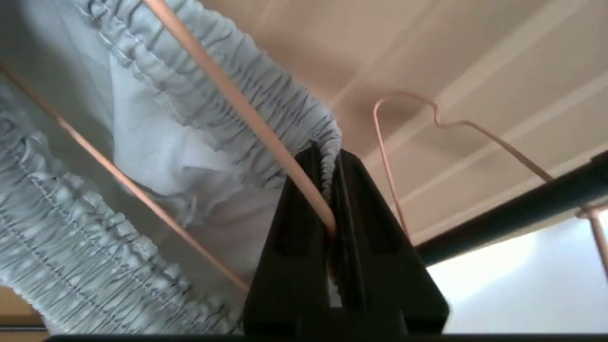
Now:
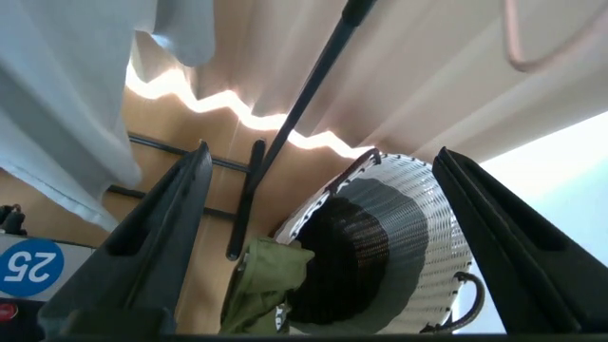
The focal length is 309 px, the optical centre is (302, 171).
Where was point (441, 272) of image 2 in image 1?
out of view
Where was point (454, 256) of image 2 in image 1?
out of view
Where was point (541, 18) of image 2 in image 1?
[432, 192]
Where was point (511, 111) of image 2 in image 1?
[418, 243]
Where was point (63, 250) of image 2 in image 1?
out of view
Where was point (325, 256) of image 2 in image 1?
out of view
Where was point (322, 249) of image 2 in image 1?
out of view
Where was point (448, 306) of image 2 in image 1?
out of view
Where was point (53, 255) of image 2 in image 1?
out of view
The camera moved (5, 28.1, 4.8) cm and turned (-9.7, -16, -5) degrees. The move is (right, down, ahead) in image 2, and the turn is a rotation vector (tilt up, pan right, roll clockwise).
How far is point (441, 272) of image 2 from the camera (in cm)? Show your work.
In image 1: out of view, so can't triangulate
Estimated depth ≈ 68.4 cm
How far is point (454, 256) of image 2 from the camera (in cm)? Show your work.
In image 1: out of view, so can't triangulate
Estimated depth ≈ 67.4 cm
